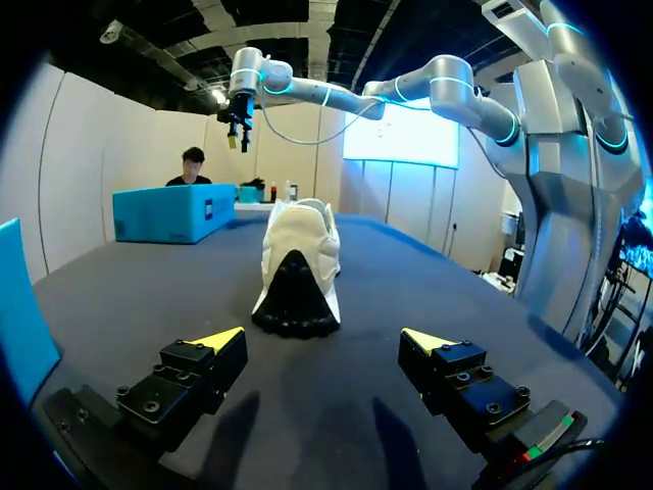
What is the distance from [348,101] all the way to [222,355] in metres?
0.851

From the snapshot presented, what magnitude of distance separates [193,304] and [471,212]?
9.415 ft

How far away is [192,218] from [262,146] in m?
2.273

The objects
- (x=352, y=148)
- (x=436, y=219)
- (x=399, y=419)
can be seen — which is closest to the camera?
(x=399, y=419)

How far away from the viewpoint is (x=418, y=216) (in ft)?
7.413

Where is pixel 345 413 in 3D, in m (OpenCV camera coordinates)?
(0.014, 0.113, 0.118)

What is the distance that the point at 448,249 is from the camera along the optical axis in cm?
238.0

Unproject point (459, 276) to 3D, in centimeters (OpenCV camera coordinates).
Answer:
(28.0, 5.4, 38.4)

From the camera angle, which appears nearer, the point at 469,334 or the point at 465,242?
the point at 469,334

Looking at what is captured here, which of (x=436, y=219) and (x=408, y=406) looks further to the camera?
(x=436, y=219)

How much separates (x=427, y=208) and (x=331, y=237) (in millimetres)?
2366

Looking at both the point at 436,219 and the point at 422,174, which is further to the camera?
the point at 436,219

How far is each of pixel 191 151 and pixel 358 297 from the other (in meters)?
1.777

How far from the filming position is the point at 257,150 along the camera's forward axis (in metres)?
2.348

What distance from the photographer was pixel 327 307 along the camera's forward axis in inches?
8.00

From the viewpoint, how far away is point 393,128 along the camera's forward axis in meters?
1.580

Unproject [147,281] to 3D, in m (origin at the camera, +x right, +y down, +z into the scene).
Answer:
(-0.280, 0.049, 0.253)

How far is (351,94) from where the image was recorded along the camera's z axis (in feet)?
2.164

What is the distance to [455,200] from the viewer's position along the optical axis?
7.254 feet

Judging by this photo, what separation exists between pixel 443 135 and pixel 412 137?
26.6cm

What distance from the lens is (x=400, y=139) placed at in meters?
1.575

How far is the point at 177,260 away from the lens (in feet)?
1.130

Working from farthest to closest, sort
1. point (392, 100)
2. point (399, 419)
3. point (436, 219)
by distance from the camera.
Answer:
1. point (436, 219)
2. point (392, 100)
3. point (399, 419)
